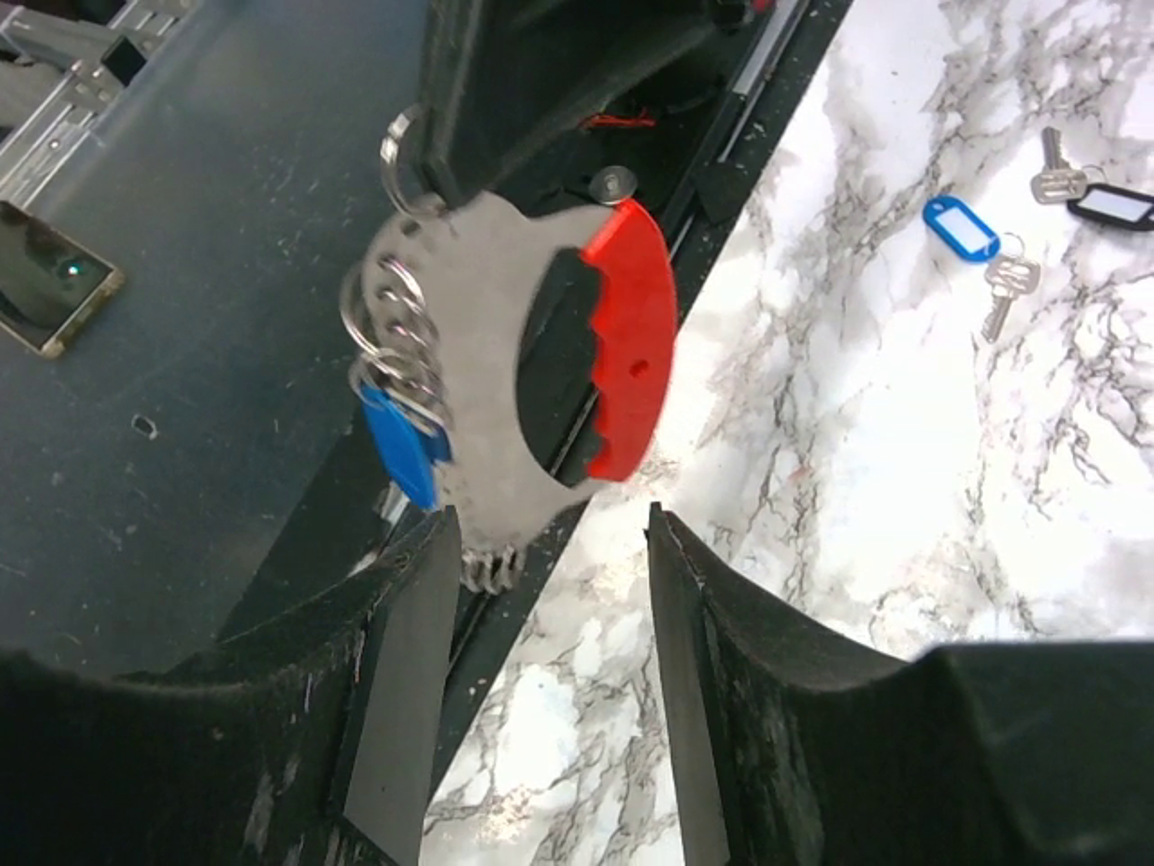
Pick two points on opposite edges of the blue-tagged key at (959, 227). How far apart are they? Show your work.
Actual size ≈ 4.8 cm
Edge pixels: (931, 199), (991, 259)
Apparent size = √((991 - 931)² + (259 - 199)²) = 85 px
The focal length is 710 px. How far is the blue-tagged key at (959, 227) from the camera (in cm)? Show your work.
Distance from the camera = focal length · actual size / apparent size = 710 · 4.8 / 85 = 40.1 cm
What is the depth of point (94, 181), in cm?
55.8
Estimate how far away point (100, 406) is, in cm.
46.4
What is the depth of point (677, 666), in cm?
11.2
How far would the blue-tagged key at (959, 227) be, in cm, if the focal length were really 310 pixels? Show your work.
Distance from the camera = focal length · actual size / apparent size = 310 · 4.8 / 85 = 17.5 cm
